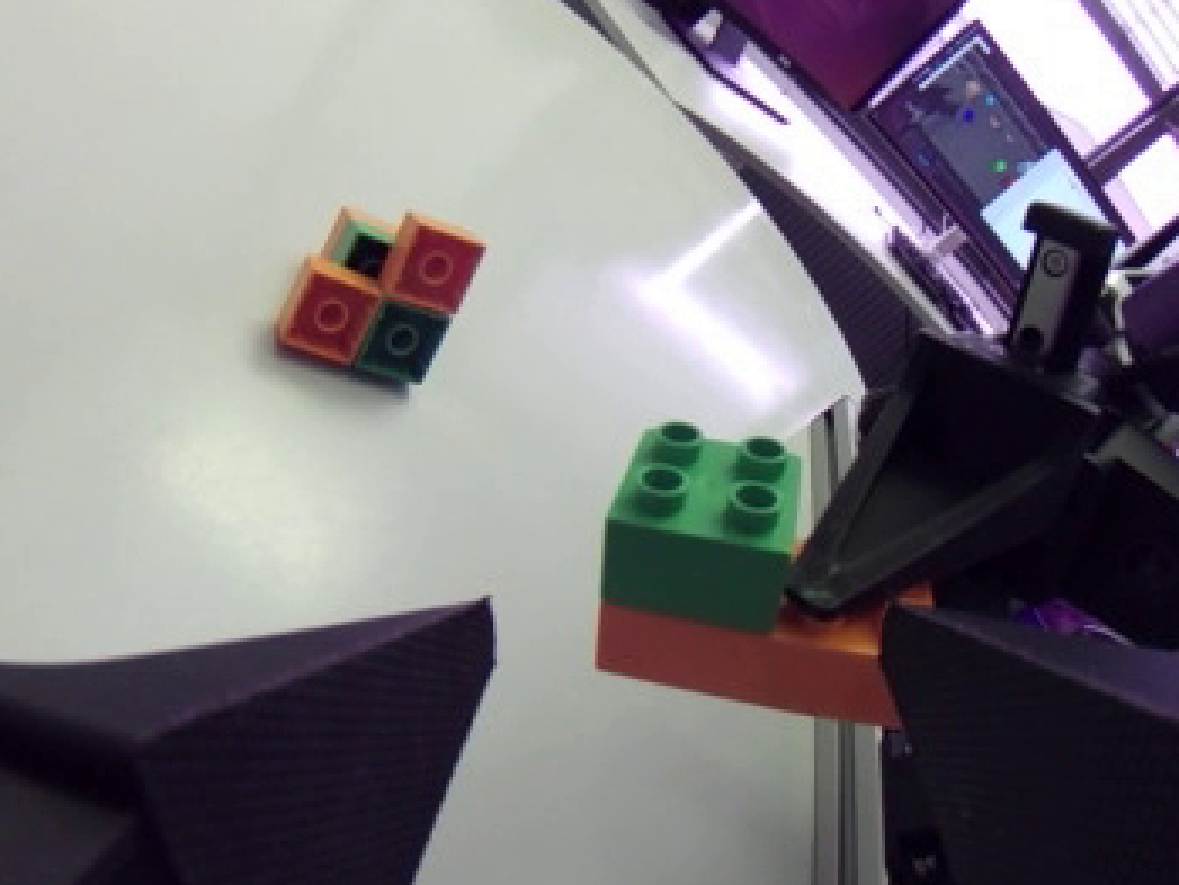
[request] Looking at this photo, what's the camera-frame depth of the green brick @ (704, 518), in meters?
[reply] Approx. 0.127 m
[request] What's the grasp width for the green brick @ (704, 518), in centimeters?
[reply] Approx. 3.0 cm
